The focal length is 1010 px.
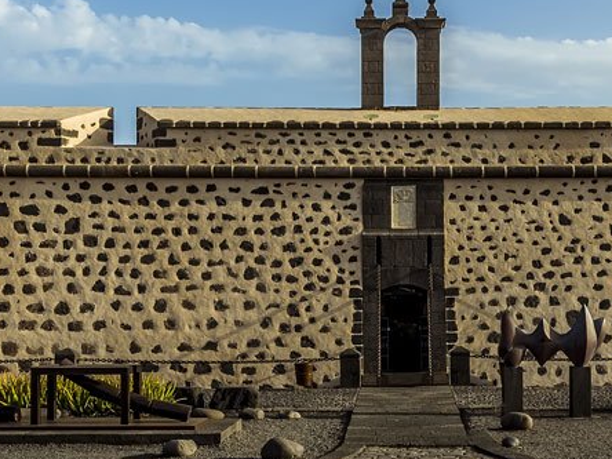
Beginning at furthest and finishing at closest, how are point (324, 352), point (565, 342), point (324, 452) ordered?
point (324, 352) > point (565, 342) > point (324, 452)

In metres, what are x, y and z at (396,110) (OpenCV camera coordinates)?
(1.87, -2.43, 20.92)

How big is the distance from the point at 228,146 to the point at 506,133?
5.19 meters

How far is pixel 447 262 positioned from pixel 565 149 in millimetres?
3118

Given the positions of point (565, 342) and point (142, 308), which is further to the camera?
point (142, 308)

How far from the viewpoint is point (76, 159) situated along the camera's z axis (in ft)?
62.9

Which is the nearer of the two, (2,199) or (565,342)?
(565,342)

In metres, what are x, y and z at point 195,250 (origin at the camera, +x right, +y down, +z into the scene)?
(-1.99, 0.39, 18.66)

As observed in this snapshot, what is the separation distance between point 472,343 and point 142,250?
622cm

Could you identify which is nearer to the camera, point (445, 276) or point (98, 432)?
point (98, 432)

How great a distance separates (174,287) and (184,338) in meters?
0.95

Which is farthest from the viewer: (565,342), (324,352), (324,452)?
(324,352)

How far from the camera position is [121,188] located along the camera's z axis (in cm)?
1901

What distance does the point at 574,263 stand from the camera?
18.1 metres

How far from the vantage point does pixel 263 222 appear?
18696 mm

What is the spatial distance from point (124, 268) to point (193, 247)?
129 centimetres

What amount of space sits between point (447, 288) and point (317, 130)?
3.83 m

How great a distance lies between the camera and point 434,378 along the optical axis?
705 inches

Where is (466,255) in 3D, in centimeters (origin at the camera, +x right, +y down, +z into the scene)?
(294, 48, 1831)

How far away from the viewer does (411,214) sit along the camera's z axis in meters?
18.6

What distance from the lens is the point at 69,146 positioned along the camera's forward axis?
19.5 metres

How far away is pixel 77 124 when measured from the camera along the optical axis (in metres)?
19.8

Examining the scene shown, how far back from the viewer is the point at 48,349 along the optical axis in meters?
18.5
